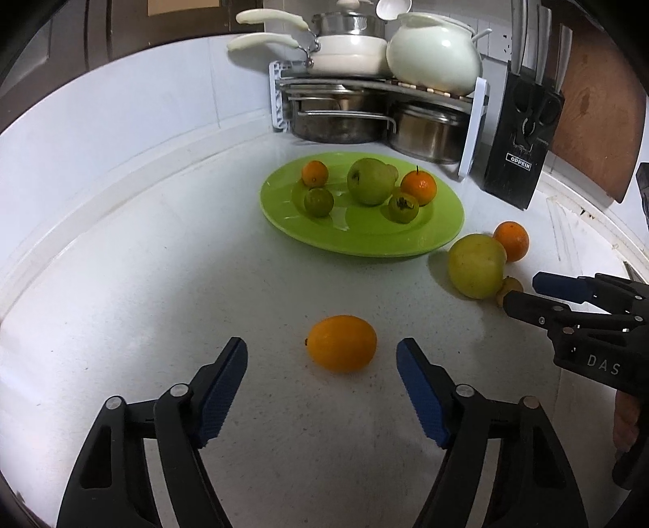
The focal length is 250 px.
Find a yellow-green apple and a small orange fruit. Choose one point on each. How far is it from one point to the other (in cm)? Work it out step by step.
Yellow-green apple: at (477, 264), depth ≈ 14.9 cm
Small orange fruit: at (342, 343), depth ≈ 12.6 cm
Gap across the image ≈ 10.6 cm
Depth gap = 14.9 − 12.6 = 2.3 cm
Distance = √(gap across the image² + depth gap²) = √(10.6² + 2.3²) = 10.8 cm
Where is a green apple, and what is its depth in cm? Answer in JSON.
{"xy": [371, 180], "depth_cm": 22.6}
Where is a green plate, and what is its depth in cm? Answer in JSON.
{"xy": [365, 240], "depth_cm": 19.9}
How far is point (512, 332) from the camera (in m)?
0.150
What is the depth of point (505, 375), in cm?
12.9
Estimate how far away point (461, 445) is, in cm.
4.6
